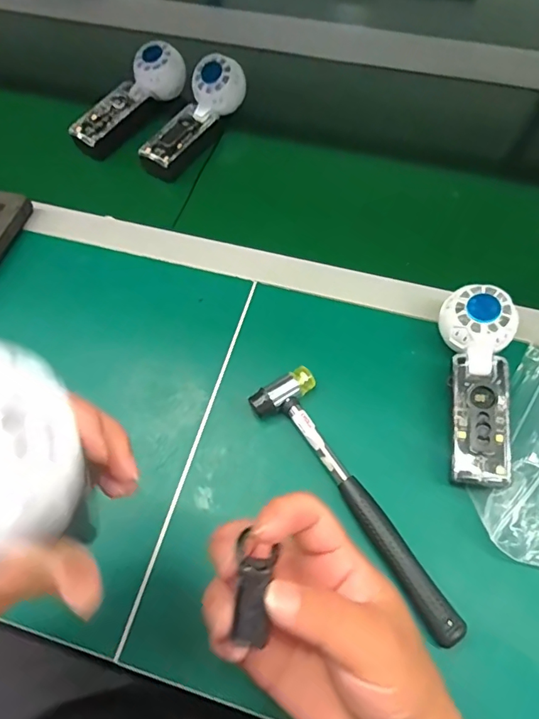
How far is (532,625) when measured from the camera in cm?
35.2

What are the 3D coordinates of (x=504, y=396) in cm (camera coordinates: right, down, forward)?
(19.3, 3.1, 39.1)

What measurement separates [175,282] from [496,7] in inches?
35.60

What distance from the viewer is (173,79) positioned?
1.988 feet

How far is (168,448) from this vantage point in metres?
0.420

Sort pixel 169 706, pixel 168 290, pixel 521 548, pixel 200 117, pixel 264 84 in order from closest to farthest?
pixel 521 548
pixel 169 706
pixel 168 290
pixel 200 117
pixel 264 84

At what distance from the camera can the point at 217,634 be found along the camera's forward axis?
230 millimetres

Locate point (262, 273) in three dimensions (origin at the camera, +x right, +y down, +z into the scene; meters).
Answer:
(-0.007, -0.090, 0.499)

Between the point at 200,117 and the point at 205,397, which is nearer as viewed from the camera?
the point at 205,397

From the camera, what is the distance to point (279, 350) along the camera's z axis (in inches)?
17.98

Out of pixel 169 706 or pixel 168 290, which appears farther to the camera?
pixel 168 290

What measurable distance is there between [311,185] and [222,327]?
320 millimetres

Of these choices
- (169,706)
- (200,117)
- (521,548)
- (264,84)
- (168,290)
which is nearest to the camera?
(521,548)

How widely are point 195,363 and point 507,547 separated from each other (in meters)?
0.304

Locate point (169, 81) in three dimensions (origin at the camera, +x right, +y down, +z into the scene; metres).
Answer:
(-0.126, -0.352, 0.604)

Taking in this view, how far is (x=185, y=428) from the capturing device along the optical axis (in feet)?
1.408

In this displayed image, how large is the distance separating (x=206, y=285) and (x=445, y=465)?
11.30 inches

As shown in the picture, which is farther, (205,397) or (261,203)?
(261,203)

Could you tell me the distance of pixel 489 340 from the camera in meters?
0.403

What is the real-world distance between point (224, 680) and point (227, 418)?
0.198 m

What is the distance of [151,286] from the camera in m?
0.502

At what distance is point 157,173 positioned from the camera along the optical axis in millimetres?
567

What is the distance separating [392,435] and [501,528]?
10.8 centimetres
